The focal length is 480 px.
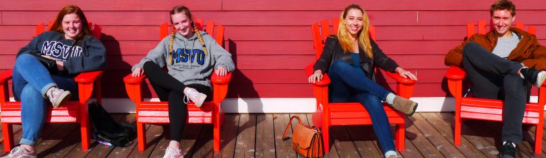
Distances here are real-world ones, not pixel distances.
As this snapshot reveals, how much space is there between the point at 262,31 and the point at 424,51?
4.37 feet

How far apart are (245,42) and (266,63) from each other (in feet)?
0.79

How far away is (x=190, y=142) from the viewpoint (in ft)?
10.7

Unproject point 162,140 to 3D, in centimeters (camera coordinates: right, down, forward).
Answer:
(-76, 42, 331)

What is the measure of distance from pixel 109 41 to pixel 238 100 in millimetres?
1148

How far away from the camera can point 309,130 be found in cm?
290

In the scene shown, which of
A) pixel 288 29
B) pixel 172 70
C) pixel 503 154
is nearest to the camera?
pixel 503 154

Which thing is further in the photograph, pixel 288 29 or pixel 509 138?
pixel 288 29

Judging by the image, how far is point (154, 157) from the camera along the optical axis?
2958mm

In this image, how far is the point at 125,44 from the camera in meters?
3.89

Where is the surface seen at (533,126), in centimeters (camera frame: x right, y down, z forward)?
(196, 35, 363)

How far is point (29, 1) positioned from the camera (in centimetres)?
380

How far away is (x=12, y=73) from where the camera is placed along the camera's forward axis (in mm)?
3107

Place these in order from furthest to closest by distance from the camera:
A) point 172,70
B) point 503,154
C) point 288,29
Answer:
point 288,29
point 172,70
point 503,154

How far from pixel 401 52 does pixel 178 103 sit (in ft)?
6.47

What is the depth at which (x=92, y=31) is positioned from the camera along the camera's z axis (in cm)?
358

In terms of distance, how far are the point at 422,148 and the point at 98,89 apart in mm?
2291

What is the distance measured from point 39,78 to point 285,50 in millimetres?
1843

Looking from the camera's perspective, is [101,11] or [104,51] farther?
[101,11]

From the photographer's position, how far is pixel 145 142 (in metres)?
3.13

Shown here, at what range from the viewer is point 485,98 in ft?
10.3

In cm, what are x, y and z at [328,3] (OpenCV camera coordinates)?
(44, -60, 384)

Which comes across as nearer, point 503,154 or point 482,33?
point 503,154
